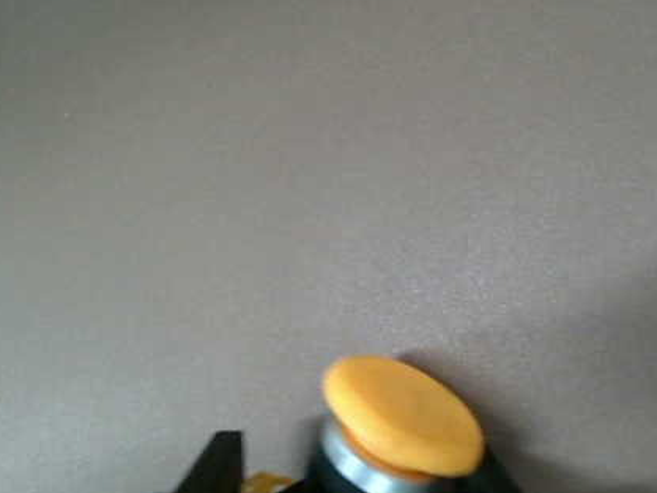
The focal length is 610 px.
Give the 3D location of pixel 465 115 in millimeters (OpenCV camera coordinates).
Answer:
(36, -35, 158)

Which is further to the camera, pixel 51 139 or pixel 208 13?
pixel 51 139

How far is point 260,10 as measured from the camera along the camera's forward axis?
0.637 feet

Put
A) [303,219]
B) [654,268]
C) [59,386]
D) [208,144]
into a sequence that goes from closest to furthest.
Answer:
[654,268], [303,219], [208,144], [59,386]

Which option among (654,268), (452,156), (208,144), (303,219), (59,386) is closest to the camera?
(654,268)

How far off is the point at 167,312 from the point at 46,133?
0.300ft

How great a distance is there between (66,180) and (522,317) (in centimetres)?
17.2

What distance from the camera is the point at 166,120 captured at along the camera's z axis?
0.694 ft

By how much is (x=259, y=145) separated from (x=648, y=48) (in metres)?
0.11

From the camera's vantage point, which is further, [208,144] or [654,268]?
[208,144]

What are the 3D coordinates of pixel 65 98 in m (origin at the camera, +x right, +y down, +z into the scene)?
(-0.097, -0.055, 0.237)

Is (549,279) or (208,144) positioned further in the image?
(208,144)

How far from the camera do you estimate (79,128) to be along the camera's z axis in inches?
9.14

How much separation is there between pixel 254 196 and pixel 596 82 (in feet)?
0.34

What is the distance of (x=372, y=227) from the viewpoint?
16.9 centimetres

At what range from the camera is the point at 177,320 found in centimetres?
20.2

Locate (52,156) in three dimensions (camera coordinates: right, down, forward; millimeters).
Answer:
(-102, -34, 239)

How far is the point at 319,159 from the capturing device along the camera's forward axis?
180mm

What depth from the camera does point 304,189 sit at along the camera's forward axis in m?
0.18

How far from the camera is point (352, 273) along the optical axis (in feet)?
0.56

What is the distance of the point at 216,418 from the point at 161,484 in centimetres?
3.1

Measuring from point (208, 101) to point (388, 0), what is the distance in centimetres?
6.7

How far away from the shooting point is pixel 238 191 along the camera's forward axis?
194 mm
